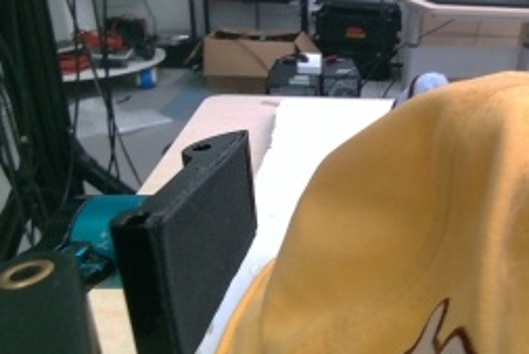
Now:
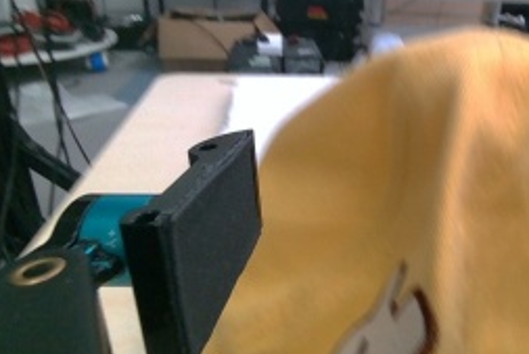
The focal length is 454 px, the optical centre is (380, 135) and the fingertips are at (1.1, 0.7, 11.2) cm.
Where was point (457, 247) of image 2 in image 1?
[500, 288]
